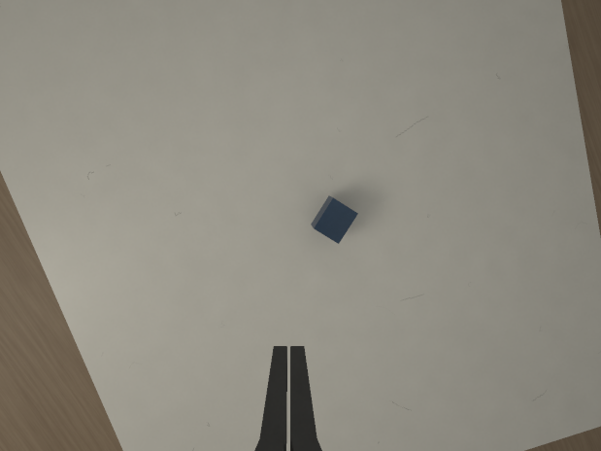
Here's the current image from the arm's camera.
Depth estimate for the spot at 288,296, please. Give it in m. Relative to the camera, the spot at 288,296 sits at a depth of 0.302m.
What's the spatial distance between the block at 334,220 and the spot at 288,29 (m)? The straight-line distance between the block at 334,220 and the spot at 288,29 is 0.144m.
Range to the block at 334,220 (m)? The block at 334,220 sits 0.272m from the camera.
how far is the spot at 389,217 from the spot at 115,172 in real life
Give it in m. The straight-line distance between the spot at 115,172 and the spot at 389,217 is 0.216m.
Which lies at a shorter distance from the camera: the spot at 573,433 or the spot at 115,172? Measured from the camera, the closer of the spot at 573,433 and the spot at 115,172 is the spot at 115,172.
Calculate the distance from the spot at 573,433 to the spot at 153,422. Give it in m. The estimated distance from the spot at 153,422 to the spot at 573,433 is 0.377m.
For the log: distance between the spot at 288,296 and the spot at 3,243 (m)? A string stretched from the spot at 288,296 to the spot at 3,243 would measure 0.224m.
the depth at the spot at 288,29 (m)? The photo places the spot at 288,29 at a depth of 0.271m.
